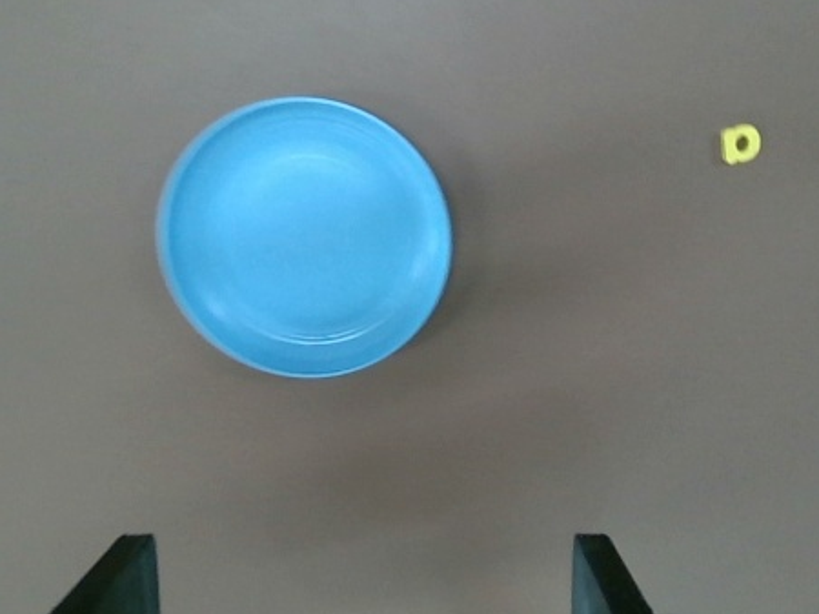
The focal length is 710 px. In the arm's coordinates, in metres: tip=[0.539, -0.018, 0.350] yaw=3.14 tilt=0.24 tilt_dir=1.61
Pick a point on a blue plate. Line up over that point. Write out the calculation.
Blue plate: at (303, 230)
Spot straight below the gripper: (389, 211)
Offset right in the picture ~ -0.061 m
Offset up in the picture ~ -0.011 m
Picture right, in the arm's axes = (cos(yaw), sin(yaw)) = (cos(3.14), sin(3.14)) = (-1.000, 0.002)
Picture up, in the arm's axes = (-sin(yaw), cos(yaw)) = (-0.002, -1.000)
Move = offset right * picture right + offset up * picture up = -0.061 * (-1.000, 0.002) + (-0.011) * (-0.002, -1.000) = (0.061, 0.011) m
New position = tip + move = (0.539, -0.018) + (0.061, 0.011) = (0.600, -0.007) m
Distance to move = sqrt(0.061**2 + 0.011**2) = 0.062 m
Already lined up (within 0.02 m)? 0.062 >= 0.02, so no
